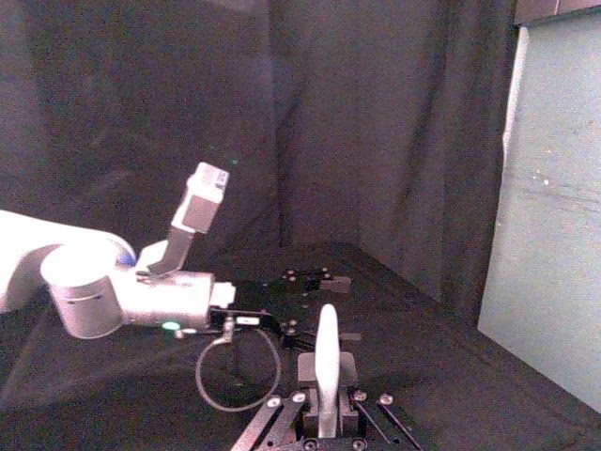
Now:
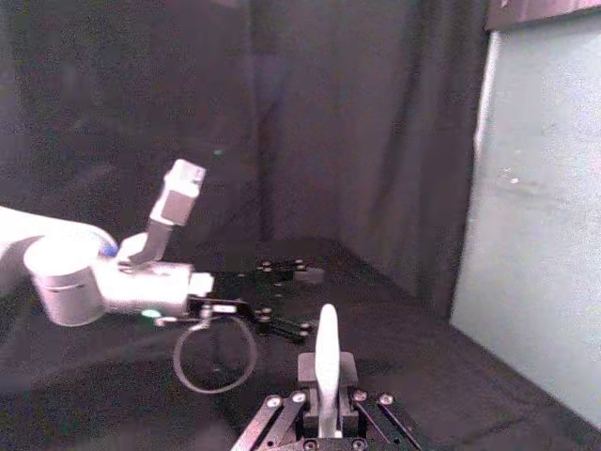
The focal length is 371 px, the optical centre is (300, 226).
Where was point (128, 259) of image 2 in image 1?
[147, 269]
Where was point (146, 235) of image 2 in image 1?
[166, 243]
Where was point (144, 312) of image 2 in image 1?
[164, 324]
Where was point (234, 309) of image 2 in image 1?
[258, 321]
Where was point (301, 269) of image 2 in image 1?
[327, 277]
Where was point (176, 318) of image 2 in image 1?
[197, 331]
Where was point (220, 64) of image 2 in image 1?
[237, 67]
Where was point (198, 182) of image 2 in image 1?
[222, 187]
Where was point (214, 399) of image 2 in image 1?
[237, 418]
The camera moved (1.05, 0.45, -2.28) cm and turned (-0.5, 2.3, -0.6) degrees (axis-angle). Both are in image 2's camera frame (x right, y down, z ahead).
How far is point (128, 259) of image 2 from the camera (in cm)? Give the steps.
Match in image 1: (147, 269)
Lens distortion: small
Without the rotation = (147, 269) rotated by (0.5, -2.3, 0.6) degrees = (129, 265)
Parallax in y = 265 - 259 = 6 px, too small to triangulate
Depth by eye ~ 36.1 cm
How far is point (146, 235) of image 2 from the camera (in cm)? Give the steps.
Match in image 1: (166, 243)
Lens distortion: small
Without the rotation = (166, 243) rotated by (0.5, -2.3, 0.6) degrees = (149, 238)
Parallax in x = 149 - 146 = 3 px, too small to triangulate
Depth by eye ~ 34.7 cm
